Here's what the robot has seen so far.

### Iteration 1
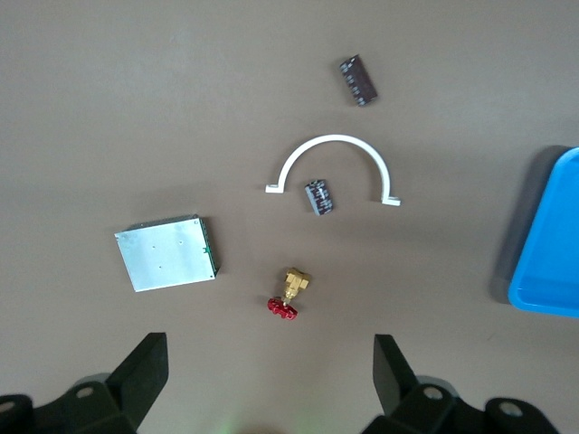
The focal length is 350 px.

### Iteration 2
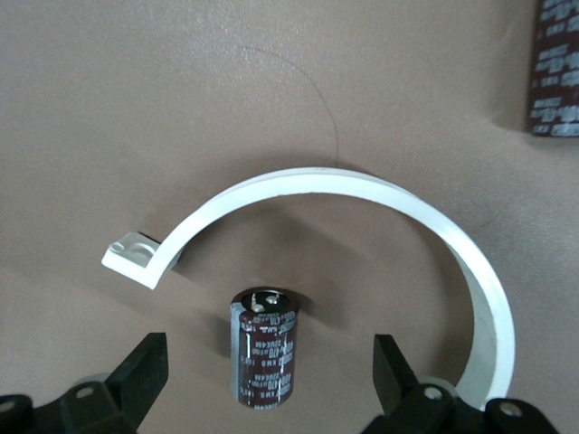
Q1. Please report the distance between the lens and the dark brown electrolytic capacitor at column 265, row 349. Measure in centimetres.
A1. about 15 cm

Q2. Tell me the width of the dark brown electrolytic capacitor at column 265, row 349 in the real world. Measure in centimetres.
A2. about 3 cm

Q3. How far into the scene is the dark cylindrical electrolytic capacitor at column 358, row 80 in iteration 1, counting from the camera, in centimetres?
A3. about 47 cm


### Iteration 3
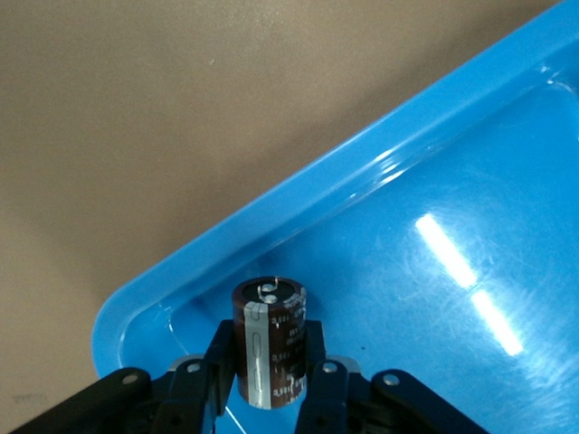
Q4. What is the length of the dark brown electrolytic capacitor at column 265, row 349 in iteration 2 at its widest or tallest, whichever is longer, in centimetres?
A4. about 5 cm

